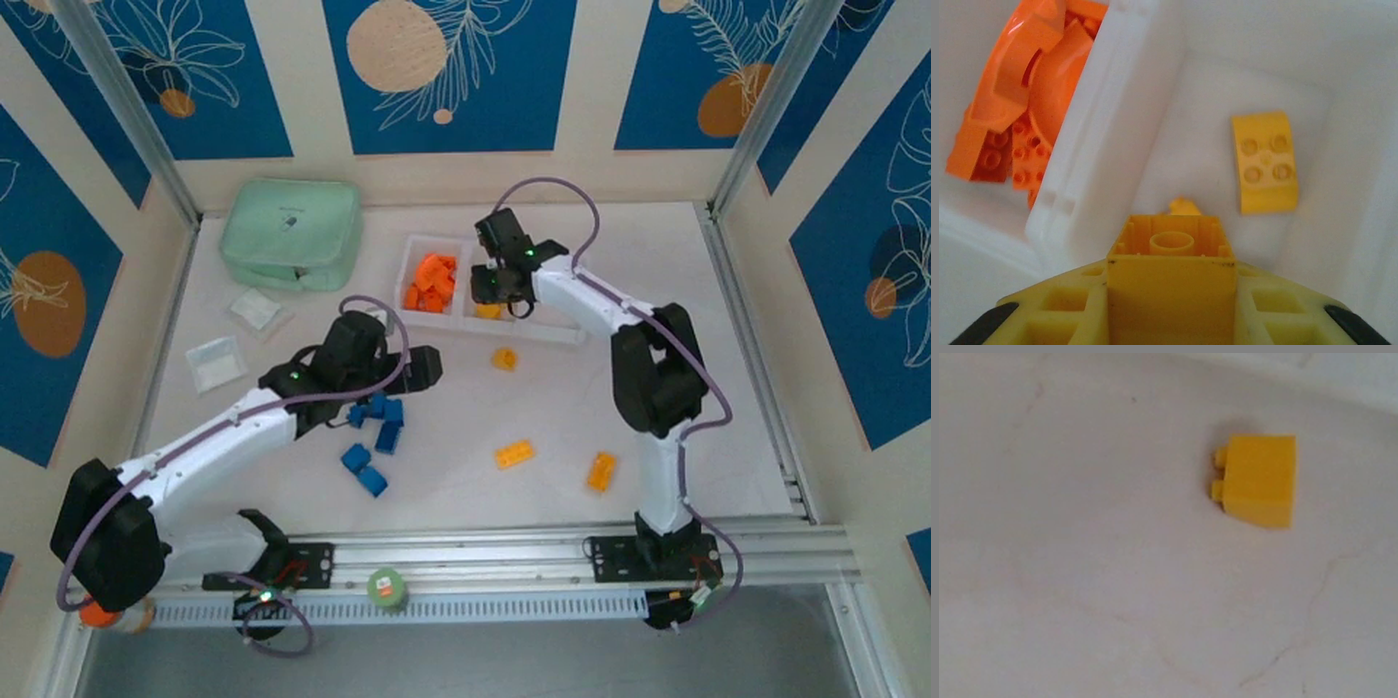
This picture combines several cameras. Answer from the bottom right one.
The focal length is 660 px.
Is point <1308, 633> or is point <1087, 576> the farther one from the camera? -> point <1308, 633>
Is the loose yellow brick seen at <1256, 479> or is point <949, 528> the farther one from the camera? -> the loose yellow brick seen at <1256, 479>
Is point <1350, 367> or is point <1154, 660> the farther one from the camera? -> point <1350, 367>
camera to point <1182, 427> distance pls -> roughly 29.9 cm
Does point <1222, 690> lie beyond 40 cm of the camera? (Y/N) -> N
